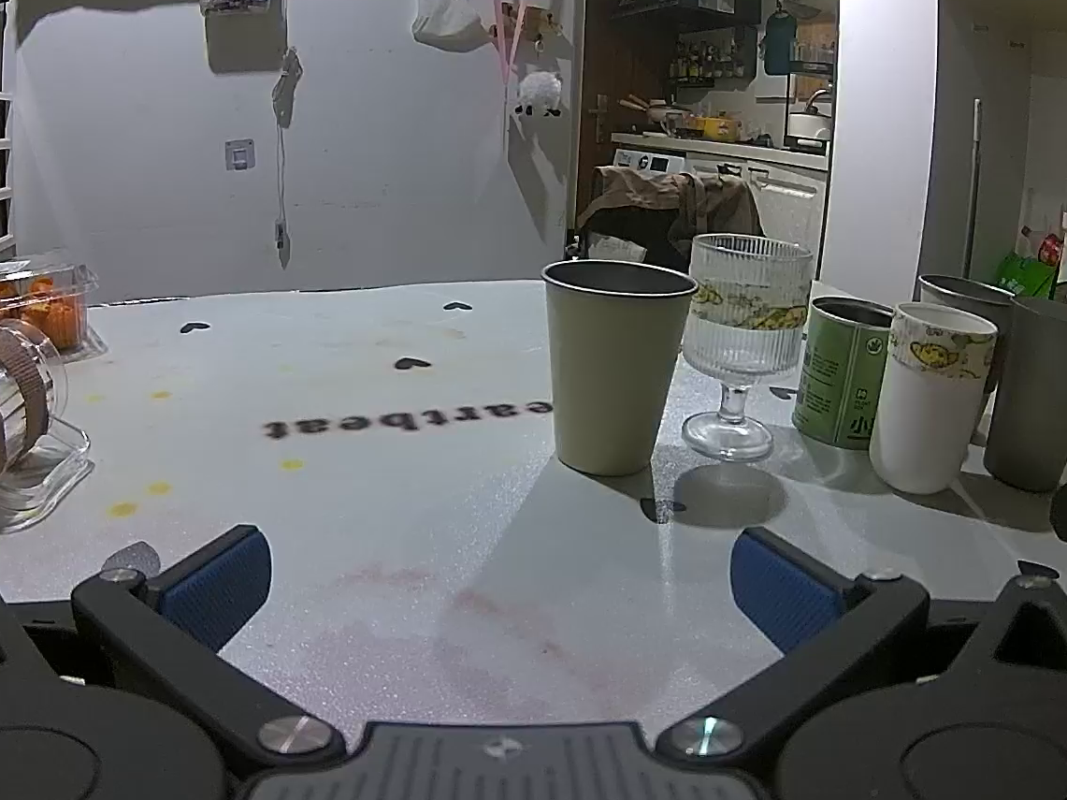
- If a robot used the grey cup at (1055, 356)'s position as its estimate of where the beige tumbler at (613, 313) is, which way would that estimate be off in the image, left or right?
- right
- A gripper sweeps horizontally across the image from the right edge to the left edge. Which does it pass first, the beige tumbler or the white cup at (941, 351)?
- the white cup
